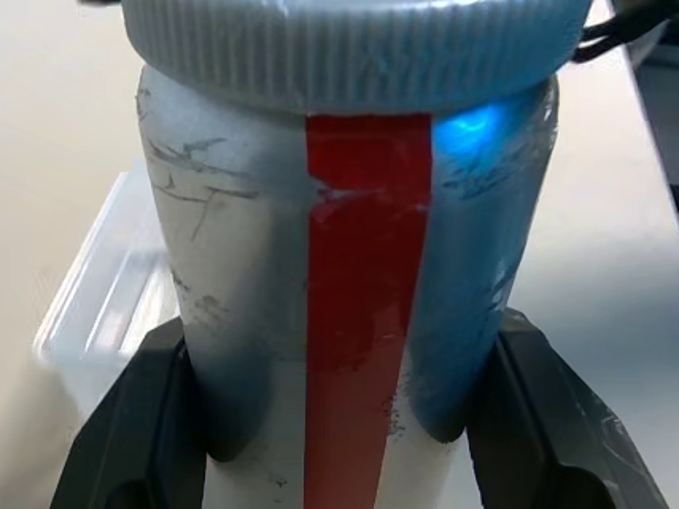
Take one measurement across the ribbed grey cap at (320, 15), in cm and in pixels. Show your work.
Real span ≈ 4.5 cm
Edges: (124, 15), (584, 15)
Apparent span = 584 − 124 = 460 px
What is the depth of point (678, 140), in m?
1.648
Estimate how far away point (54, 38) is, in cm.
37.1
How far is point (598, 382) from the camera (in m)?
0.234
